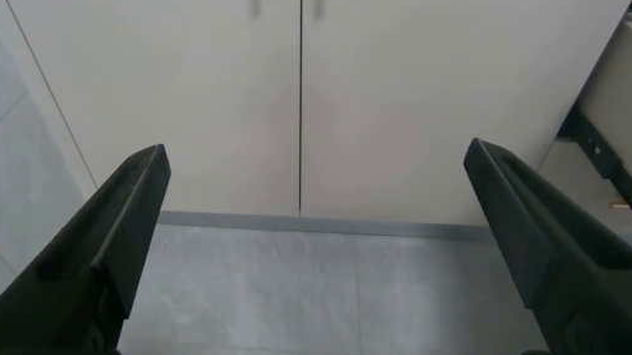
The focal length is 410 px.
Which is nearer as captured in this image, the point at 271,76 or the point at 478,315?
the point at 271,76

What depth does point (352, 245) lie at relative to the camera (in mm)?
887

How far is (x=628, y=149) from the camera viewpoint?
54.7cm

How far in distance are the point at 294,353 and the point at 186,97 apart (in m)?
0.49

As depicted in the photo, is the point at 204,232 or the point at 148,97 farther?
the point at 204,232

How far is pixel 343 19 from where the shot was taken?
533 millimetres

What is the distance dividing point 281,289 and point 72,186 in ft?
1.47

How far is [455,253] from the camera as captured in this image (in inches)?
35.03

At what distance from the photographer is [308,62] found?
578 mm

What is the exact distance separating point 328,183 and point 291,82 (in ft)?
0.72

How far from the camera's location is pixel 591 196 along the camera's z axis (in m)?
0.75

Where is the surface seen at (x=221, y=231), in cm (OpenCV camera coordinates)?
(-21.5, 12.0, 89.5)

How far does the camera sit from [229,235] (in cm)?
88.9

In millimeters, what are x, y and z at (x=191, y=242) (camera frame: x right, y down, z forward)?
(-276, 143, 872)

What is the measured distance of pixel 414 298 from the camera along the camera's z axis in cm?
81.5

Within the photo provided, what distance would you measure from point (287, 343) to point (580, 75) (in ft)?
2.09

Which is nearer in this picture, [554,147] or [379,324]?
[554,147]

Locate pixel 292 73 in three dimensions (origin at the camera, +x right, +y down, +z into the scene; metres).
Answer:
(-0.037, -0.153, 0.591)

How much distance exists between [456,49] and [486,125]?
151 mm

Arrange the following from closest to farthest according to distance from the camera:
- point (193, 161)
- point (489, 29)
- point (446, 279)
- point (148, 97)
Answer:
point (489, 29) → point (148, 97) → point (193, 161) → point (446, 279)

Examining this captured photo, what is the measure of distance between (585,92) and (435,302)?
0.45 meters

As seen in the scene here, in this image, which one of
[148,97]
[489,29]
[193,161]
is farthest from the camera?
[193,161]

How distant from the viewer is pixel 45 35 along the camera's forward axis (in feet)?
1.79
